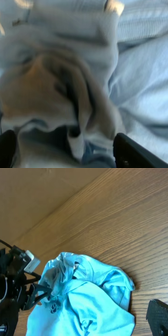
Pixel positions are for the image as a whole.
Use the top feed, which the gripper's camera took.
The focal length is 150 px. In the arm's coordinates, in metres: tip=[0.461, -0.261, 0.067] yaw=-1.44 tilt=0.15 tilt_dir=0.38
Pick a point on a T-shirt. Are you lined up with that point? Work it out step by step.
T-shirt: at (56, 94)
Spot straight below the gripper: (65, 129)
Offset right in the image: about -0.006 m
Offset up in the image: about 0.025 m
Image right, in the arm's axes = (cos(yaw), sin(yaw)) = (cos(-1.44), sin(-1.44)) = (0.130, -0.991)
Image up, in the arm's axes = (-sin(yaw), cos(yaw)) = (0.991, 0.130)
Move = offset right * image right + offset up * image up = -0.006 * (0.130, -0.991) + 0.025 * (0.991, 0.130) = (0.024, 0.009) m
New position = tip + move = (0.461, -0.261) + (0.024, 0.009) = (0.485, -0.252) m
Distance to move = sqrt(0.024^2 + 0.009^2) = 0.026 m
Lined up (within 0.02 m)? 0.026 >= 0.02, so no
